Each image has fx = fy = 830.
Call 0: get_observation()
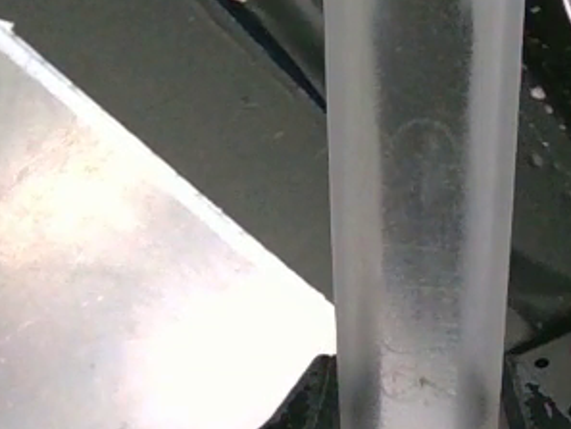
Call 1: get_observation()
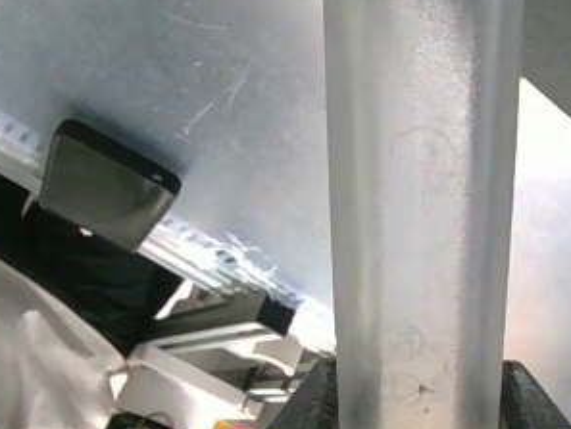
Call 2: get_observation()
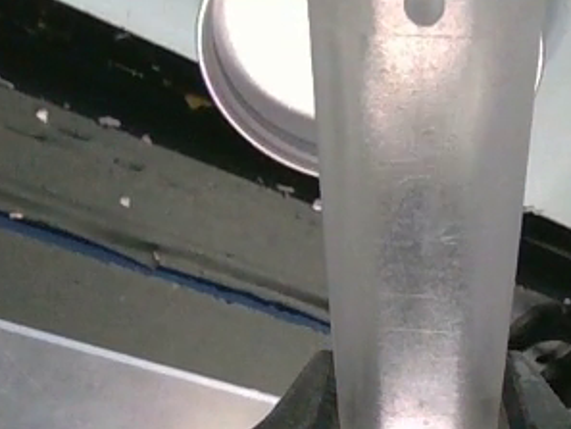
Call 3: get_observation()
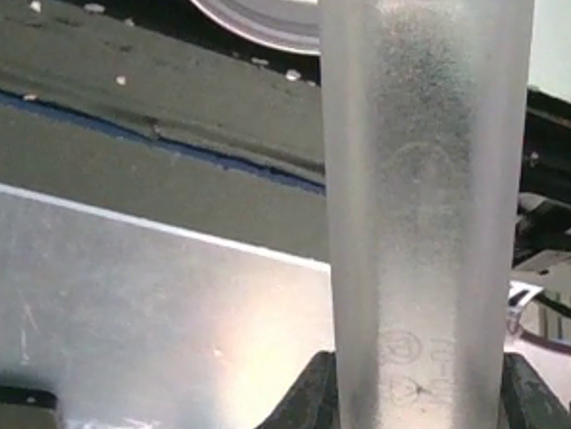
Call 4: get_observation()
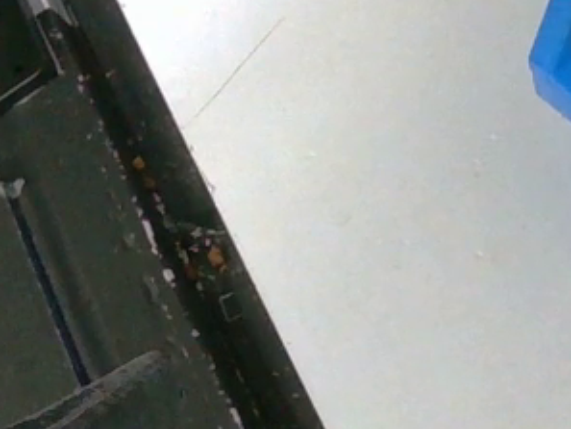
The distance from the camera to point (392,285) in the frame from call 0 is 109 mm.
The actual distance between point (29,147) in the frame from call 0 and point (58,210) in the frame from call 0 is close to 29 mm.
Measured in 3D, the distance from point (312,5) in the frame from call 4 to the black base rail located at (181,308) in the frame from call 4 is 161 mm.
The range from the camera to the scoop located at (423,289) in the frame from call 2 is 100 mm.
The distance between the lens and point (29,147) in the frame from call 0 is 304 mm.
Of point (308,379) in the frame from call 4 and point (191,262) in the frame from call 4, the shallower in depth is point (308,379) in the frame from call 4.
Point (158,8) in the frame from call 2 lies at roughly 219 mm from the camera.
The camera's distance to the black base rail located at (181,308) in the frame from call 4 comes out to 392 mm.
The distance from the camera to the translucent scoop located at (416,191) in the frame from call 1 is 103 mm.
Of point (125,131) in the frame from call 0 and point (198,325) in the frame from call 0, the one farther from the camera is point (198,325) in the frame from call 0.
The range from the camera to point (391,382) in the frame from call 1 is 114 mm.
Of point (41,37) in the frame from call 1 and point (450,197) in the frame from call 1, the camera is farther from point (41,37) in the frame from call 1.
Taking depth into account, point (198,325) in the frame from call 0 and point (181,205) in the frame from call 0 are 66 mm apart.
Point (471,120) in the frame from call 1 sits 99 mm from the camera.
